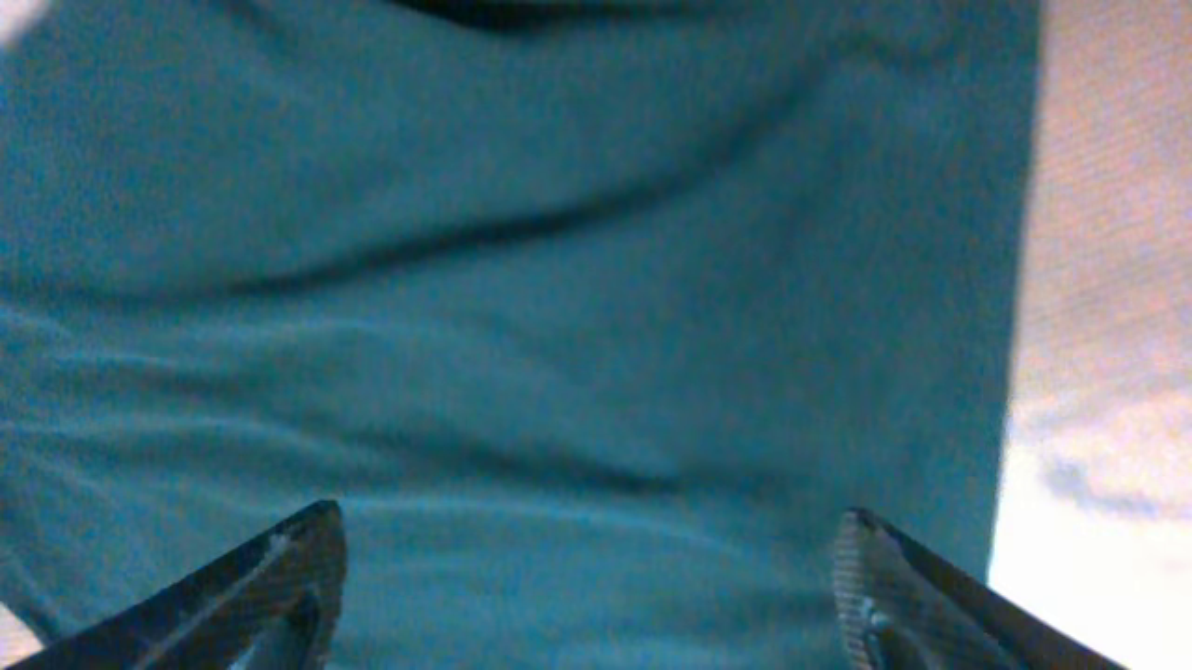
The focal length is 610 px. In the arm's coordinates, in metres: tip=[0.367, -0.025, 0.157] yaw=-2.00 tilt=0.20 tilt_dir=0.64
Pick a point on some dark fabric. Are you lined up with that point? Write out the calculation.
Dark fabric: at (531, 278)
Where the gripper would land: (663, 288)
Error right in the image ≈ -0.054 m
Error up in the image ≈ 0.004 m
Image right, in the arm's axes = (cos(yaw), sin(yaw)) = (cos(-2.00), sin(-2.00)) = (-0.416, -0.909)
Image up, in the arm's axes = (-sin(yaw), cos(yaw)) = (0.909, -0.416)
Move = error right × image right + error up × image up = -0.054 × (-0.416, -0.909) + 0.004 × (0.909, -0.416) = (0.026, 0.047) m
Target = tip + move = (0.367, -0.025) + (0.026, 0.047) = (0.393, 0.022) m
Distance to move = √(0.026² + 0.047²) = 0.054 m
Lined up (within 0.02 m)? 0.054 ≥ 0.02, so no
